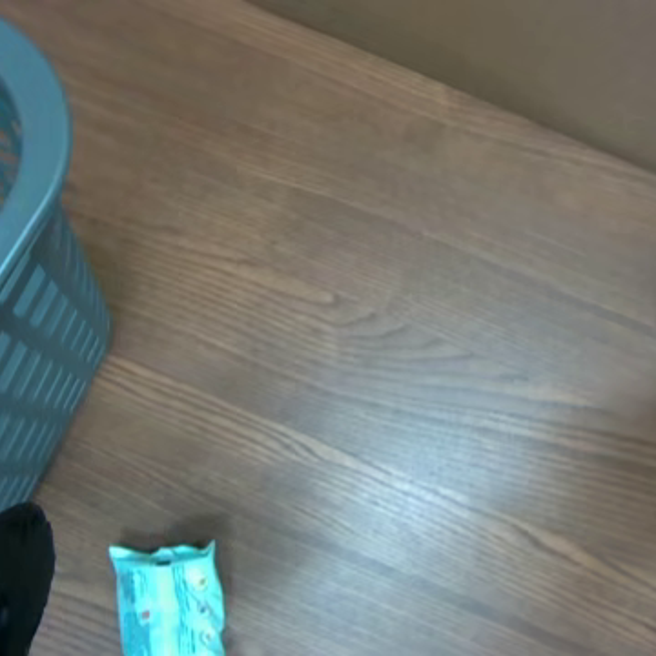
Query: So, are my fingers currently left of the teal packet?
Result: no
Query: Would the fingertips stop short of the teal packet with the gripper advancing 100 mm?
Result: yes
